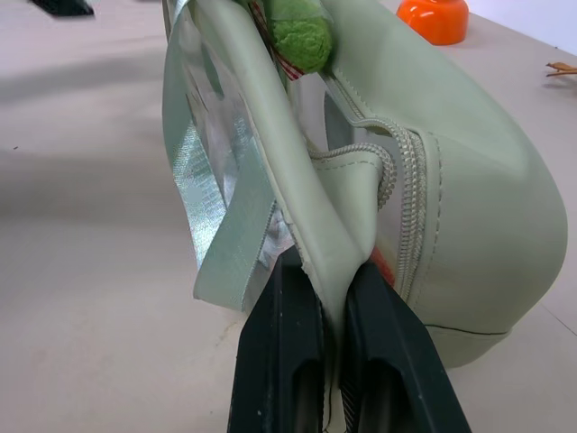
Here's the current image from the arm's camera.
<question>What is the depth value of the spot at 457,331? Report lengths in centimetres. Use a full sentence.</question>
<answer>The distance from the camera to the spot at 457,331 is 10.8 centimetres.</answer>
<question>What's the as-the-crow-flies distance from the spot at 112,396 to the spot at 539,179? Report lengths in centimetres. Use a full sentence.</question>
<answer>The distance from the spot at 112,396 to the spot at 539,179 is 20.4 centimetres.</answer>
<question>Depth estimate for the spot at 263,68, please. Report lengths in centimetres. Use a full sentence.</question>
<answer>From where the picture was taken, the spot at 263,68 is about 8.9 centimetres away.</answer>
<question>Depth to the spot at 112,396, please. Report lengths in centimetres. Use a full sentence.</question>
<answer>Measured from the camera, the spot at 112,396 is 18.0 centimetres away.</answer>
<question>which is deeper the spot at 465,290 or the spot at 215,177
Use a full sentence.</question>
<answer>When the spot at 465,290 and the spot at 215,177 are compared by camera distance, the farther is the spot at 215,177.</answer>
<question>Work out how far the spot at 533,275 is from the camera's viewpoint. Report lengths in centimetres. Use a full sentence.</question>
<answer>In camera coordinates, the spot at 533,275 has a depth of 9.6 centimetres.</answer>
